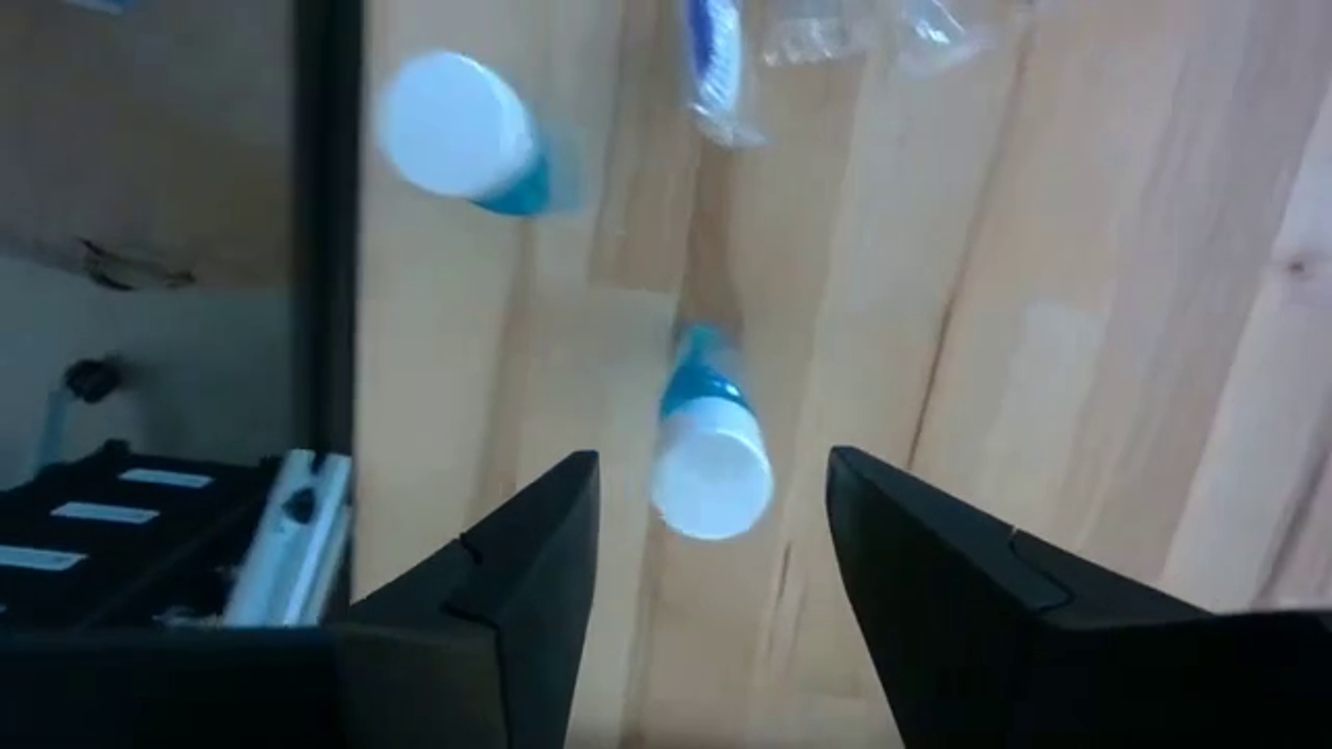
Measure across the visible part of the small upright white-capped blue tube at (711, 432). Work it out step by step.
Real span ≈ 2.0 cm
Edge pixels: (658, 432), (762, 432)
Apparent span = 762 - 658 = 104 px
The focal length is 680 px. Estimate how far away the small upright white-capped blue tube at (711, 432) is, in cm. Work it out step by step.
Depth = focal length × real span / apparent span = 680 × 2.0 / 104 = 13.1 cm
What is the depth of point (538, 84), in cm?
19.2
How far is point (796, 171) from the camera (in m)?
0.198
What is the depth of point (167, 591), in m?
0.305
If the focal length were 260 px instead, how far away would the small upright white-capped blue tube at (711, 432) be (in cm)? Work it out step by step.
Depth = focal length × real span / apparent span = 260 × 2.0 / 104 = 5.0 cm
